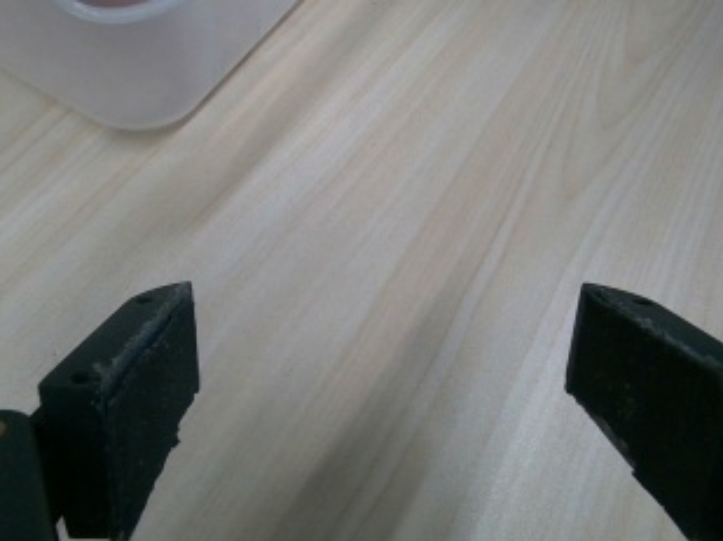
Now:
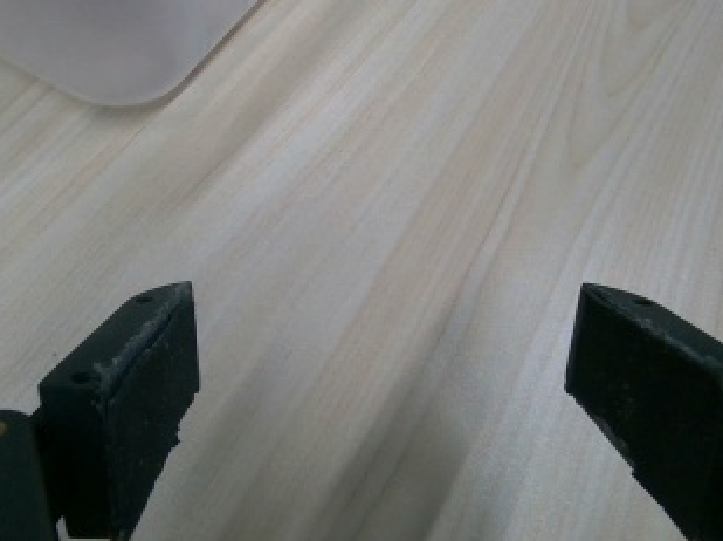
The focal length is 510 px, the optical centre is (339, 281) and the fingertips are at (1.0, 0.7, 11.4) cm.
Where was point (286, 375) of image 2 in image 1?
[286, 392]
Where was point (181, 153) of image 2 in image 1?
[192, 175]
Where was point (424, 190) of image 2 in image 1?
[423, 217]
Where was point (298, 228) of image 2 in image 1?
[302, 251]
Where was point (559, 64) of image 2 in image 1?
[556, 96]
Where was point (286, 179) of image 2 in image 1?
[292, 203]
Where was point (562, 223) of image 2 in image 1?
[555, 253]
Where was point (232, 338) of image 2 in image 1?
[236, 355]
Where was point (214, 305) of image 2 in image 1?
[219, 323]
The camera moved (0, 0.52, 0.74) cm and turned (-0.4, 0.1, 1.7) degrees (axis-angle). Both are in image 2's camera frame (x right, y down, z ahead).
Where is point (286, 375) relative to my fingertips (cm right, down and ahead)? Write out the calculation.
Match in image 1: (286, 392)
Lens distortion: small
With the camera's turn undone = (286, 392) rotated by (0.4, -0.1, -1.7) degrees = (288, 390)
Disparity in y = 390 - 375 = 15 px
Pixels from centre = 390 - 281 = 109 px
Depth = (focal length * move down - pixels from centre * move ahead) / disparity = (510 * 0.52 - 109 * 0.74) / 15 = (265.2 - 80.66) / 15 = 184.54 / 15 = 12.3 cm
Right of the camera = (x - centre x) * depth / focal length = (286 - 339) * 12.3 / 510 = -1.3 cm
Down from the camera = (y - centre y) * depth / focal length = (375 - 281) * 12.3 / 510 = 2.3 cm
From the fingertips = (right, down, depth) - fingertips = (-1.3, 2.3, 12.3) - (1.0, 0.7, 11.4) = (-2.3, 1.6, 0.9) cm
Between the fingers? maybe
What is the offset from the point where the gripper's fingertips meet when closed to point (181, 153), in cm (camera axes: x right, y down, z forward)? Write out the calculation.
Match in image 1: (192, 175)
Lens distortion: small
With the camera's turn undone = (192, 175) rotated by (0.4, -0.1, -1.7) degrees = (188, 176)
Disparity in y = 176 - 153 = 23 px
Pixels from centre = 176 - 281 = -105 px
Depth = (focal length * move down - pixels from centre * move ahead) / disparity = (510 * 0.52 - (-105) * 0.74) / 23 = (265.2 - (-77.7)) / 23 = 342.9 / 23 = 14.9 cm
Right of the camera = (x - centre x) * depth / focal length = (181 - 339) * 14.9 / 510 = -4.6 cm
Down from the camera = (y - centre y) * depth / focal length = (153 - 281) * 14.9 / 510 = -3.7 cm
From the fingertips = (right, down, depth) - fingertips = (-4.6, -3.7, 14.9) - (1.0, 0.7, 11.4) = (-5.6, -4.4, 3.5) cm
Between the fingers? no
